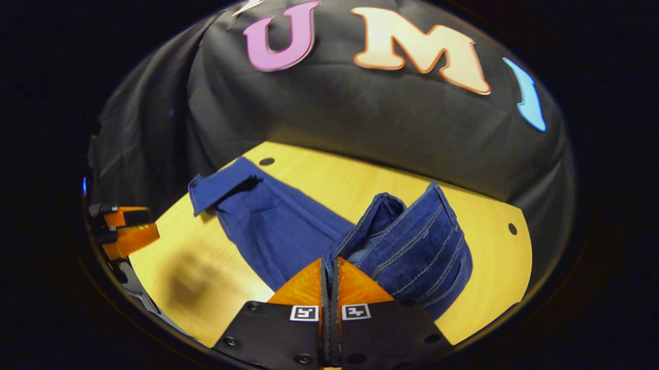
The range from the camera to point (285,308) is 59mm.
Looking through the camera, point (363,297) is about 77mm away.
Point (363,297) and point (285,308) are 46mm apart.
